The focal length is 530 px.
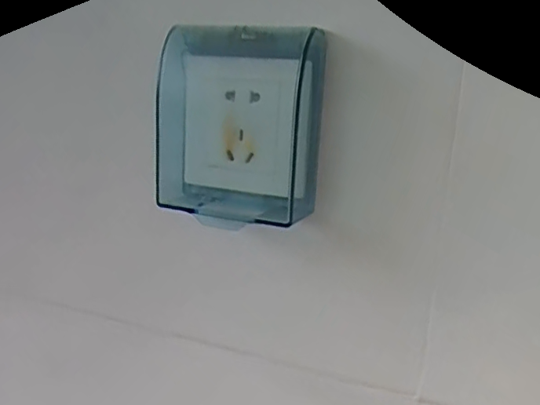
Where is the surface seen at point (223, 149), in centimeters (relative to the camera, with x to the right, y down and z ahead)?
(-3.0, -3.4, 34.4)

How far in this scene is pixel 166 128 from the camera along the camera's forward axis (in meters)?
0.344

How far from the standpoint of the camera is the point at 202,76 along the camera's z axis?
349 mm

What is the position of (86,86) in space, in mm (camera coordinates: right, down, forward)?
(-121, -77, 351)

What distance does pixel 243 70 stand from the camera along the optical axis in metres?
0.335

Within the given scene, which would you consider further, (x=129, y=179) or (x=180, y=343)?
(x=129, y=179)

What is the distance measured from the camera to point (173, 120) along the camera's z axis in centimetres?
34.9

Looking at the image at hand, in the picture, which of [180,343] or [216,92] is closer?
[216,92]

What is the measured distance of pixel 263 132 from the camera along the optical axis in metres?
0.337

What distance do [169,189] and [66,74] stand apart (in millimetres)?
96

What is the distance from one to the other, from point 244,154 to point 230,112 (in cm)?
2.8

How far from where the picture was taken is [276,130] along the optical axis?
0.334 m

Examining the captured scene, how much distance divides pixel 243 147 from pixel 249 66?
0.051 metres

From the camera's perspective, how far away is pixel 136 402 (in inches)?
20.23

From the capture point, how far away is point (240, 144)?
34.3 centimetres

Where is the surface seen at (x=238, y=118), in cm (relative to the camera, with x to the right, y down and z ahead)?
(-2.0, -5.4, 33.9)

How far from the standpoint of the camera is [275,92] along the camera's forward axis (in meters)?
0.329

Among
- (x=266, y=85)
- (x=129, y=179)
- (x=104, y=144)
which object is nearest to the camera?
(x=266, y=85)

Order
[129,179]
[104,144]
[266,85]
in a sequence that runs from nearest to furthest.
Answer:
[266,85]
[104,144]
[129,179]

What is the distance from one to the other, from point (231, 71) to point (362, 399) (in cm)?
23.6

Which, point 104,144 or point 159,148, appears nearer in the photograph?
point 159,148

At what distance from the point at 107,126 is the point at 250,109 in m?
0.138

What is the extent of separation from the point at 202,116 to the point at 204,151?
0.025m
